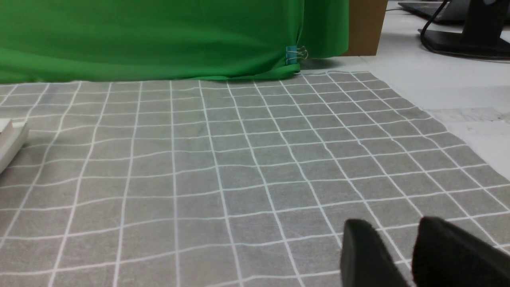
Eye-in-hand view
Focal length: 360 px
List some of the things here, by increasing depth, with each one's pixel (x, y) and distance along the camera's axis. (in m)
1. gray grid cloth: [177, 183], 0.367 m
2. green cloth: [46, 40], 0.574 m
3. blue binder clip: [292, 53], 0.610 m
4. brown cardboard box: [366, 17], 0.671 m
5. black metal stand: [484, 23], 0.704 m

